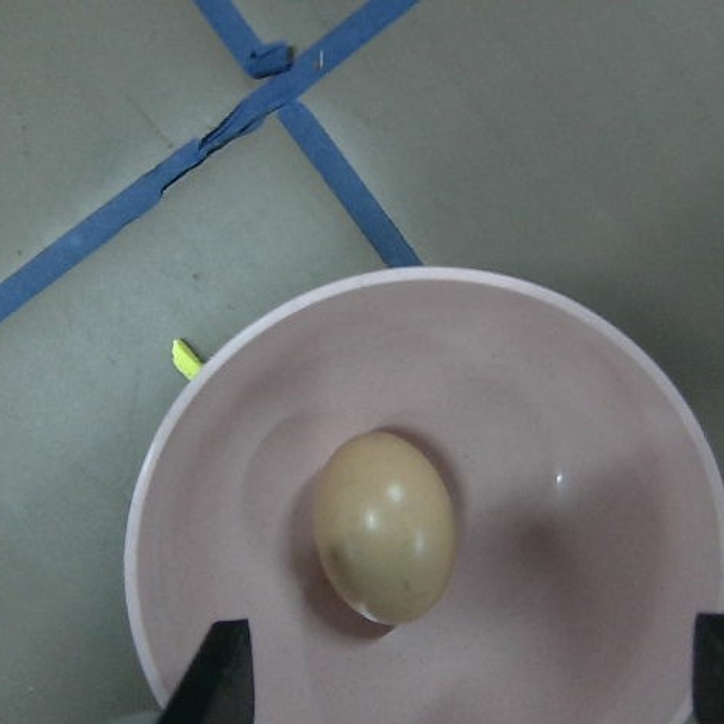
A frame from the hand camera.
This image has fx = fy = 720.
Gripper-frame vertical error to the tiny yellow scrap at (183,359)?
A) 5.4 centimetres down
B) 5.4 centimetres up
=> B
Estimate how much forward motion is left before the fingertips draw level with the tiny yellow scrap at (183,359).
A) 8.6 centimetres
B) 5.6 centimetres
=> A
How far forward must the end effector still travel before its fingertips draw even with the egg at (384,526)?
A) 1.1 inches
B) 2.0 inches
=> B
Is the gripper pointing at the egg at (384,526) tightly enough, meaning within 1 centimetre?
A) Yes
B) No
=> B
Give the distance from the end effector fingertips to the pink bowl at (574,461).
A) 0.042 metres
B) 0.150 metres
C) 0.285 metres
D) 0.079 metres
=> D
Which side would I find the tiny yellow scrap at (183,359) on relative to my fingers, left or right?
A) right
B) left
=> B
